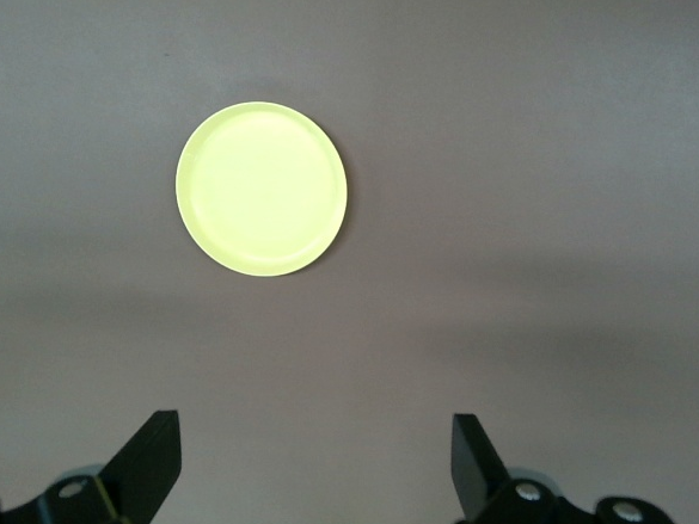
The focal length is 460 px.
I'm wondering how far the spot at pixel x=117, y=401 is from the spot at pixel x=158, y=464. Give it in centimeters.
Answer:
52.3
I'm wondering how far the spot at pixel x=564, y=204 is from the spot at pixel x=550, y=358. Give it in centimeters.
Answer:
17.7
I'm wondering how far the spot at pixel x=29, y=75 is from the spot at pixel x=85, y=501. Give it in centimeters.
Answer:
55.3
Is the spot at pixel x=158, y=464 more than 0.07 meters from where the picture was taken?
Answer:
Yes.
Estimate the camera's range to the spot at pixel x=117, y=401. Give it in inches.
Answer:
23.0
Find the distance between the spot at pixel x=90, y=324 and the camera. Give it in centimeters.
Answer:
56.1
